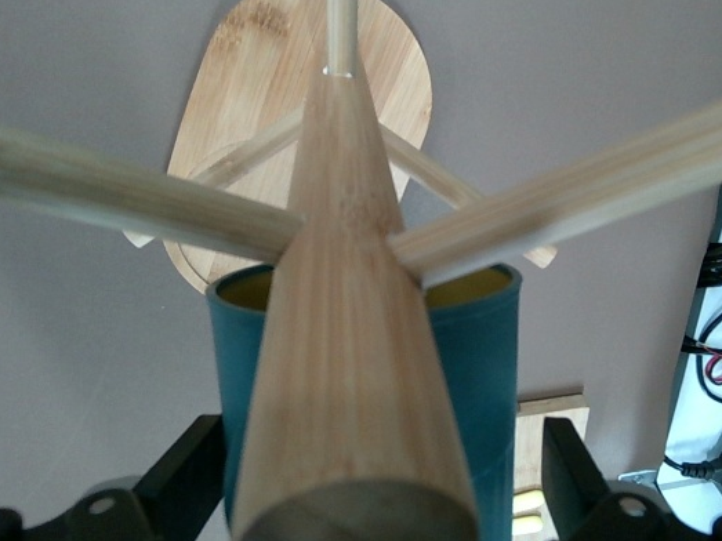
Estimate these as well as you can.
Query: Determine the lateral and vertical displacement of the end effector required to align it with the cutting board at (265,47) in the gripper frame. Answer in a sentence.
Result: The sideways and vertical offset from the gripper's axis to the cutting board at (265,47) is 7.2 cm to the left and 15.7 cm up.
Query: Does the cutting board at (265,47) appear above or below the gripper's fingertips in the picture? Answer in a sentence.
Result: The cutting board at (265,47) appears above the gripper's fingertips in the picture.
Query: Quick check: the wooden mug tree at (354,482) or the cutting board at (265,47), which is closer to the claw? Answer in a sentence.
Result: The hand is nearer to either the wooden mug tree at (354,482) or the cutting board at (265,47), and that one is the wooden mug tree.
